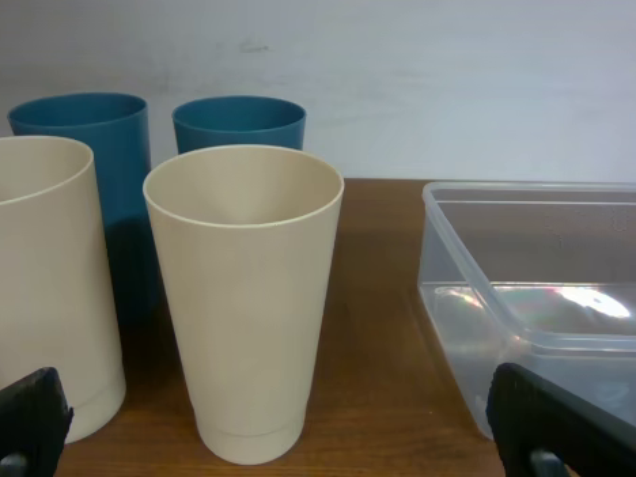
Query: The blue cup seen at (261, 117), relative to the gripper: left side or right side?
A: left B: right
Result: A
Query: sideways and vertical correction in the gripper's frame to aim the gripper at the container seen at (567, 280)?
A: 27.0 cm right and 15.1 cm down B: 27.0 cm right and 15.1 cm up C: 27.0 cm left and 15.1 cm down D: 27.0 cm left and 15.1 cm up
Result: A
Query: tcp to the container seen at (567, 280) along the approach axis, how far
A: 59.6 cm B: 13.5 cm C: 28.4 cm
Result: C
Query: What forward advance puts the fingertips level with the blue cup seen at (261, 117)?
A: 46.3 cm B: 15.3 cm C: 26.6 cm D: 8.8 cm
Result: C
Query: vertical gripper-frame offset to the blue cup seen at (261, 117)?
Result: 0.4 cm up
